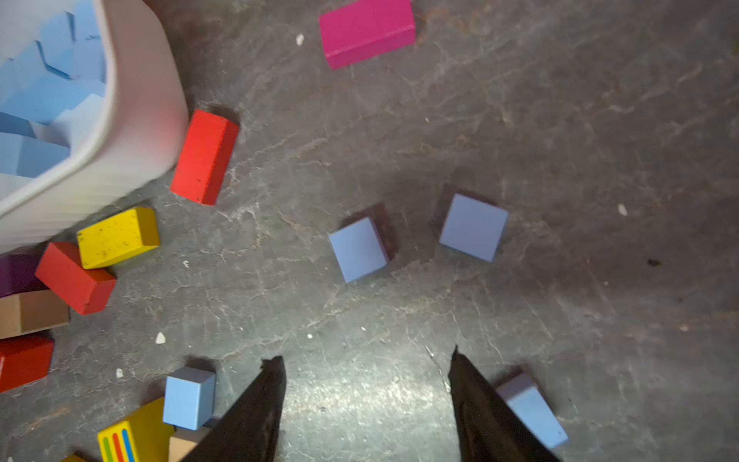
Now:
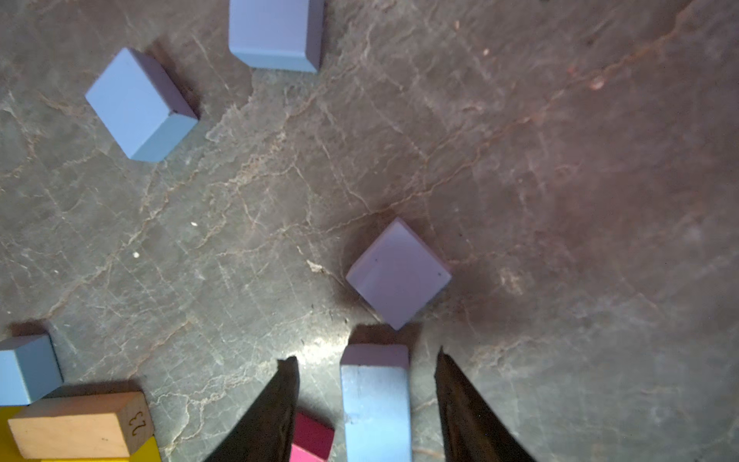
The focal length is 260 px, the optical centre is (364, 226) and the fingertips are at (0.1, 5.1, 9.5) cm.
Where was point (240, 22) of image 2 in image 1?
[456, 225]
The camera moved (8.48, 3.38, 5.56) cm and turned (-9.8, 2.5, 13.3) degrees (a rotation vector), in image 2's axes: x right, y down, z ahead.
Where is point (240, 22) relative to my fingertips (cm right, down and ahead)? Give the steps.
In image 1: (456, 225)
Lens distortion: small
Without the rotation = (456, 225) rotated by (9.8, -2.5, -13.3) degrees = (437, 161)
Shift in x = 437 - 240 = 197 px
Pixels from centre = 437 - 364 = 73 px
Depth = (focal length * move right - pixels from centre * move ahead) / shift = (260 * 8.48 - 73 * 5.56) / 197 = (2204.8 - 405.88) / 197 = 1798.92 / 197 = 9.1 cm
Right of the camera ~ -4.4 cm
Down from the camera ~ -6.7 cm
Offset = (right, down, depth) - fingertips = (-4.4, -6.7, 9.1) - (0.1, 5.1, 9.5) = (-4.5, -11.8, -0.4) cm
Would closing now pinch that exact spot? no
